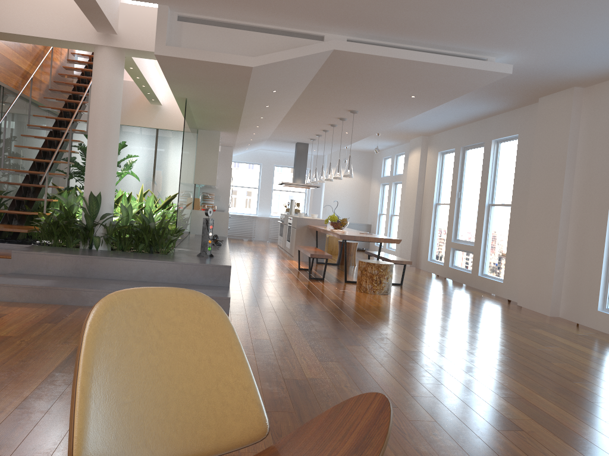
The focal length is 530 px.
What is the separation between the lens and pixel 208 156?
9.53m

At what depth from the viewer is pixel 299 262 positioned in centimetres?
868

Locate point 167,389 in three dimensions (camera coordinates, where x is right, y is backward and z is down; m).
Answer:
(-0.39, -1.52, 0.47)

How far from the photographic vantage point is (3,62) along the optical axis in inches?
262

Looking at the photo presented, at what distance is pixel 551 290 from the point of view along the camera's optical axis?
6252 mm

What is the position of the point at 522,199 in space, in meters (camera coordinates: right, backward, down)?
(2.99, -7.23, -0.39)

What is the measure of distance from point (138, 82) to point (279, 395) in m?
6.49

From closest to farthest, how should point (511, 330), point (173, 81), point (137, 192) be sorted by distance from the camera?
point (511, 330), point (173, 81), point (137, 192)

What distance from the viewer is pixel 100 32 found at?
5.65 m

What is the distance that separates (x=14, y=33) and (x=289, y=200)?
9937 millimetres

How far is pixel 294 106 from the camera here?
25.9 ft

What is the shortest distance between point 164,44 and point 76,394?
398 cm

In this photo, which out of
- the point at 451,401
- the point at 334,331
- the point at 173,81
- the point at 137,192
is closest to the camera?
the point at 451,401

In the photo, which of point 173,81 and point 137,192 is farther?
point 137,192

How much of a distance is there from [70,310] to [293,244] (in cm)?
612

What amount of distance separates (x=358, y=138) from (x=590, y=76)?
5.44m

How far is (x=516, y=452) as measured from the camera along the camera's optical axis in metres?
2.41

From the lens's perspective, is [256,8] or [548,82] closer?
[256,8]

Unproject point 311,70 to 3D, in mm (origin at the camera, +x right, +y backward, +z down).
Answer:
(73, -5649, -1685)

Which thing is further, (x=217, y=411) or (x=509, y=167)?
(x=509, y=167)

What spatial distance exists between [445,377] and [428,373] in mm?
109

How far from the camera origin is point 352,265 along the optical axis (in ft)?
32.9

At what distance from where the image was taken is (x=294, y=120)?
9.21 metres
